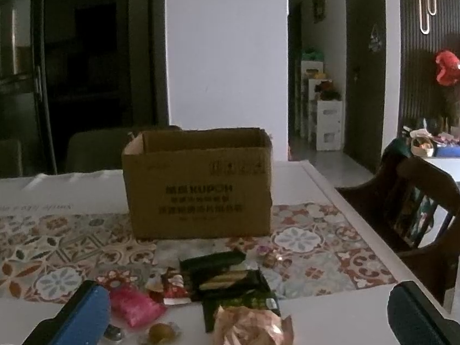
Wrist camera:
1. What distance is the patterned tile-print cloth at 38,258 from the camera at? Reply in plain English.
Seen from the camera, the patterned tile-print cloth at 38,258 lies at a depth of 47.0 cm.
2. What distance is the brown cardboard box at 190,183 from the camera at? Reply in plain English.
Seen from the camera, the brown cardboard box at 190,183 lies at a depth of 50.9 cm.
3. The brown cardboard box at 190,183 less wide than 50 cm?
Yes.
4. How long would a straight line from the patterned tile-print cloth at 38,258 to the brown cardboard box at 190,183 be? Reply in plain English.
The distance from the patterned tile-print cloth at 38,258 to the brown cardboard box at 190,183 is 28.9 cm.
